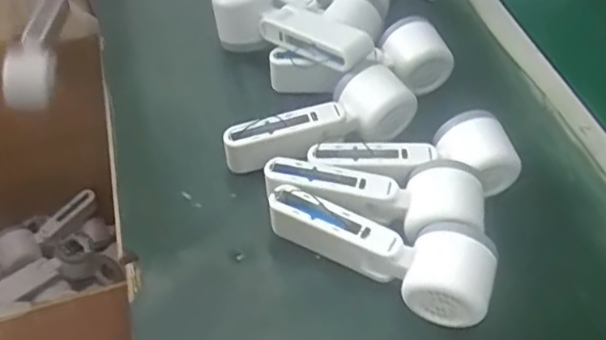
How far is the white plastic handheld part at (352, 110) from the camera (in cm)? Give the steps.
Edges: (229, 169), (410, 90)
Real span ≈ 16.5 cm
Apparent span = sqrt((410 - 229)^2 + (169 - 90)^2) = 197 px
Focal length ≈ 590 px
Depth = focal length * real span / apparent span = 590 * 16.5 / 197 = 49.4 cm
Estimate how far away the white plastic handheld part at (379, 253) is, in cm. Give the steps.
Edges: (271, 225), (492, 288)
Real span ≈ 16.6 cm
Apparent span = sqrt((492 - 271)^2 + (288 - 225)^2) = 230 px
Depth = focal length * real span / apparent span = 590 * 16.6 / 230 = 42.6 cm
